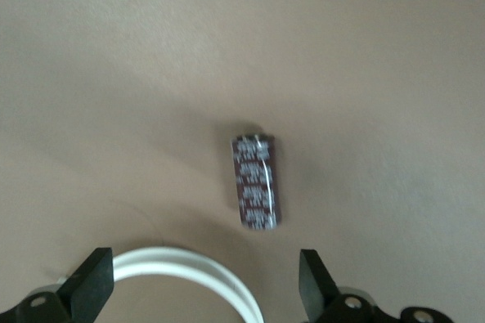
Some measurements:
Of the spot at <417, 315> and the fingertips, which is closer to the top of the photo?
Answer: The fingertips are nearer the top of the photo than the spot at <417, 315>.
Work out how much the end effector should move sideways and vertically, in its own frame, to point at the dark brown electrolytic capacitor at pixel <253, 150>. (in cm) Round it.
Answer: The in-plane displacement from the gripper axis to the dark brown electrolytic capacitor at pixel <253, 150> amounts to 3 centimetres right and 6 centimetres up.
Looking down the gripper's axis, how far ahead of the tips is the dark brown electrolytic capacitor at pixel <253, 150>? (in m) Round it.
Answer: In the gripper's forward direction, the gap from the tips to the dark brown electrolytic capacitor at pixel <253, 150> measures 0.05 metres.
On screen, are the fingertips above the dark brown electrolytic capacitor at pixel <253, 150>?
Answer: No.
